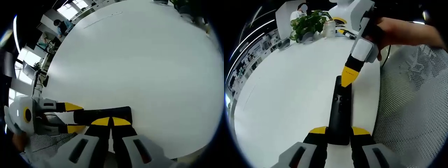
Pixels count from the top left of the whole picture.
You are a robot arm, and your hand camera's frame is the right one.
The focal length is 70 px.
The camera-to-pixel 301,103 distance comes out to 153 millimetres.
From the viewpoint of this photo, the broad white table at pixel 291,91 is 174 millimetres away.
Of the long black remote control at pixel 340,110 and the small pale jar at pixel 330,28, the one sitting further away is the small pale jar.
